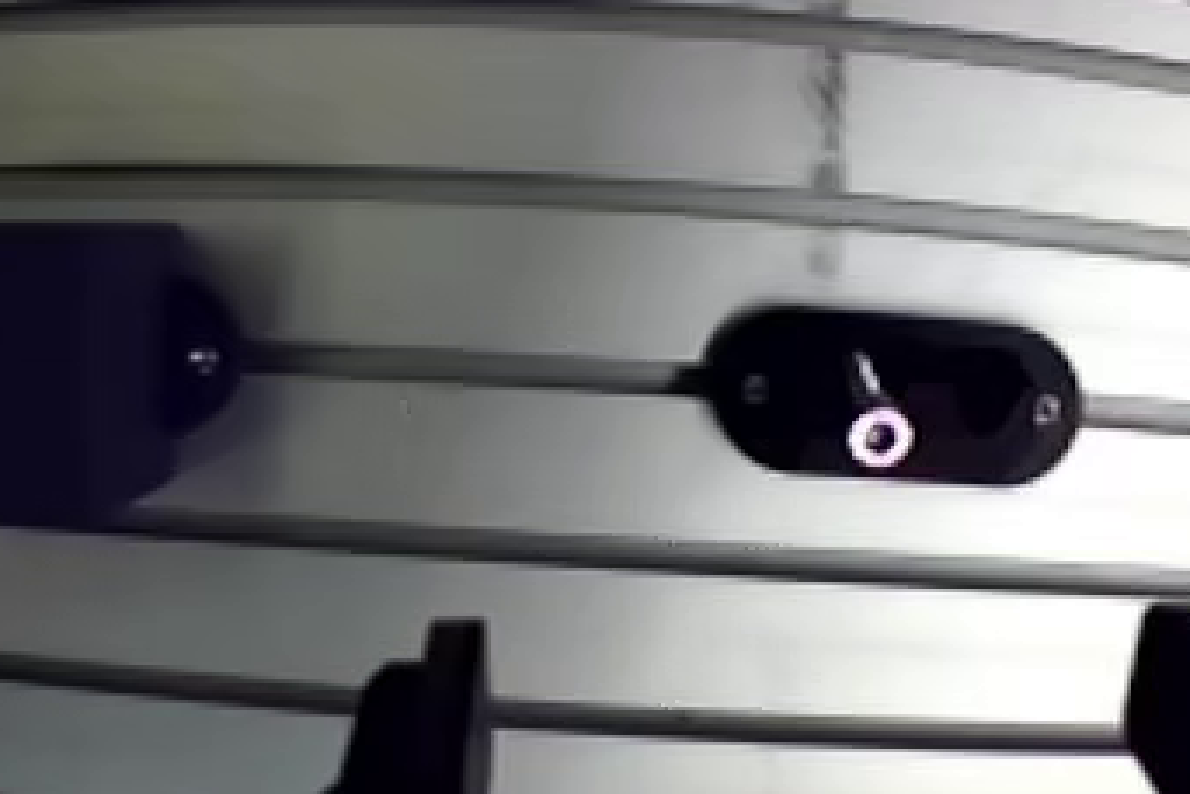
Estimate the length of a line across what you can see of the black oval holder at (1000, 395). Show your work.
Real size ≈ 11.4 cm
Edges: (680, 380), (1082, 411)
Apparent size = sqrt((1082 - 680)^2 + (411 - 380)^2) = 403 px
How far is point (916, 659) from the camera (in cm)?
38.0
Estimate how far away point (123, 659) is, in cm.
38.8
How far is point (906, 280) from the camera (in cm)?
36.0
